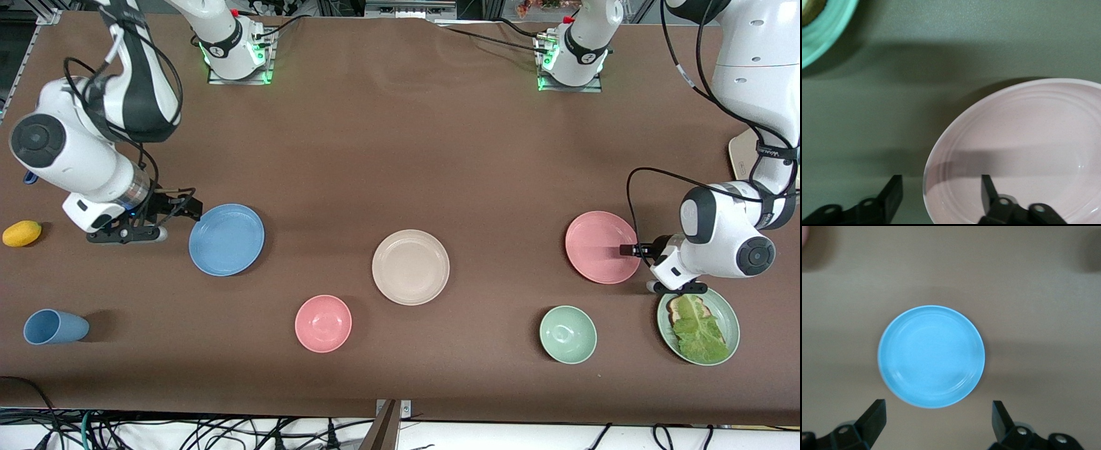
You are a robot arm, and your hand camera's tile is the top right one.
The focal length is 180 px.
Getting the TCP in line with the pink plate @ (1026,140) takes 77 mm right and 38 mm up.
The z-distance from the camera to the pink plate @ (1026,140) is 163 mm.
